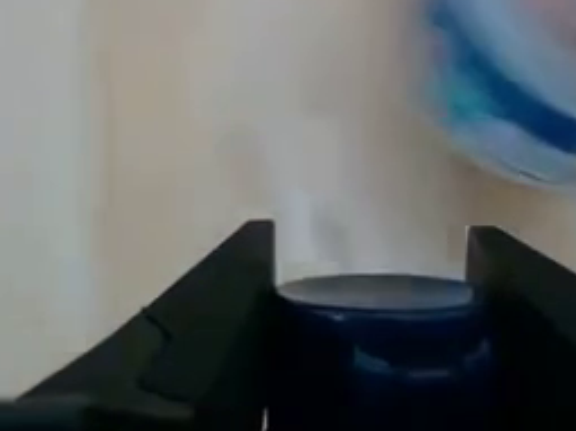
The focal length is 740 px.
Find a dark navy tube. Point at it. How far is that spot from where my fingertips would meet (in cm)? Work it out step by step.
Where the fingertips would meet: pixel (374, 255), depth ≈ 10.9 cm
Dark navy tube: pixel (371, 364), depth ≈ 8.0 cm
Ahead = object depth - fingertip depth = 8.0 - 10.9 = -2.9 cm
Right of the fingertips ≈ -0.3 cm
Down from the fingertips ≈ 0.7 cm
Total distance = √(ahead² + right² + down²) = √((-2.9)² + (-0.3)² + 0.7²) = 3.0 cm
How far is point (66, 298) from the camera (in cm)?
24.1
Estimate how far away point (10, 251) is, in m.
0.243
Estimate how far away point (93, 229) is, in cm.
24.8
